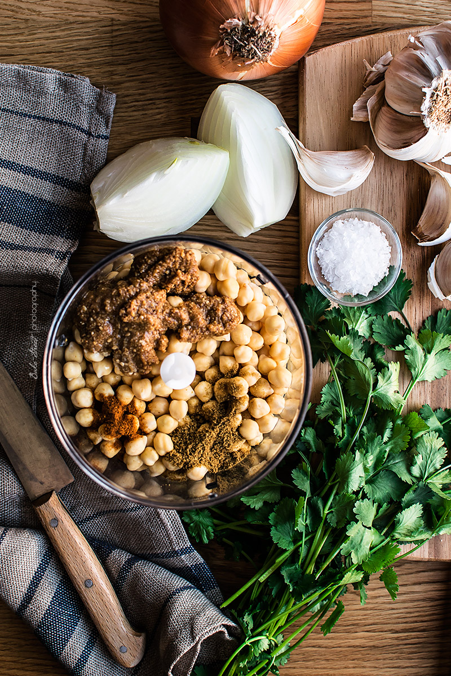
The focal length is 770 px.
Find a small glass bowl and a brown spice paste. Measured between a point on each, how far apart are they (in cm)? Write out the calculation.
Small glass bowl: at (381, 284), depth ≈ 42.6 cm
Brown spice paste: at (150, 310), depth ≈ 37.0 cm
Gap in the image plane ≈ 12.4 cm
Depth gap = 42.6 − 37.0 = 5.6 cm
Distance = √(gap in the image plane² + depth gap²) = √(12.4² + 5.6²) = 13.6 cm
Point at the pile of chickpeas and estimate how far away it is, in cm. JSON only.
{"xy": [212, 381], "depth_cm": 39.2}
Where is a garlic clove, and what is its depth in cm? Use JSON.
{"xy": [330, 166], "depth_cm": 41.7}
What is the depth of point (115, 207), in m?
0.40
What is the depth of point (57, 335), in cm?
37.9
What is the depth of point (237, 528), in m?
0.42
